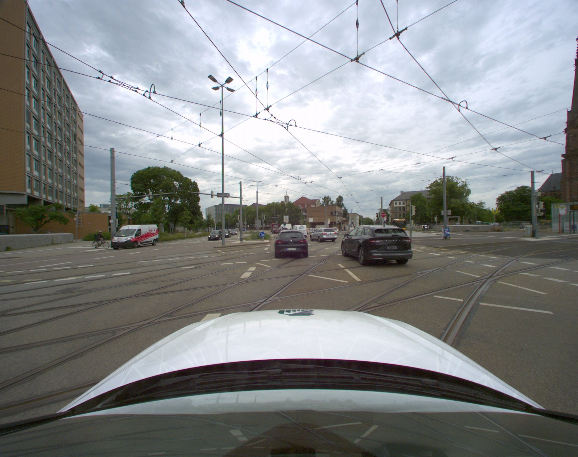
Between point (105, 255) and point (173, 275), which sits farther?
point (105, 255)

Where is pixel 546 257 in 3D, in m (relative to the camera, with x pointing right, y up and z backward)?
(11.19, -1.31, -9.54)

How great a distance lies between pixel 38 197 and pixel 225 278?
53.6 m

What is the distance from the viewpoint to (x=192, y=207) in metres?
63.9

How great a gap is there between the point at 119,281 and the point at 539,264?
14.5 meters

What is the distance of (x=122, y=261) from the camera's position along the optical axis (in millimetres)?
10743

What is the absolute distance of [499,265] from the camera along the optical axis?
26.3 feet

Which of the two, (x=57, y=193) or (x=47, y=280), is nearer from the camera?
(x=47, y=280)

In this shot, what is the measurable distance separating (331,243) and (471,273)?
1295cm

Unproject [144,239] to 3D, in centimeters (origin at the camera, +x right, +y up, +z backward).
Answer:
(-1626, -133, -2374)

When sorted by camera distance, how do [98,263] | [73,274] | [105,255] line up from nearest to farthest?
[73,274], [98,263], [105,255]

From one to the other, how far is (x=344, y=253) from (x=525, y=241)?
59.8 ft

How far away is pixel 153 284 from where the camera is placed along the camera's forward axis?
6.03 metres

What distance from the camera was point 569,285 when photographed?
17.0 feet

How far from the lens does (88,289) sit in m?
5.71

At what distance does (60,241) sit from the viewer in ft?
91.5

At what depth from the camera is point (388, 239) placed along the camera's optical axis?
732cm

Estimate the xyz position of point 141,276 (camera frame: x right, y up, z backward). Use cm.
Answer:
(-499, -161, -711)

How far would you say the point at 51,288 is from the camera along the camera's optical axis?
590 centimetres

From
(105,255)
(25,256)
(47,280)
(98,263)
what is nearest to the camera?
(47,280)

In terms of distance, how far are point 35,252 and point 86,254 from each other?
6088 mm

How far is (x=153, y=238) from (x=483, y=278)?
2900cm

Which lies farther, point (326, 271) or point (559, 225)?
point (559, 225)
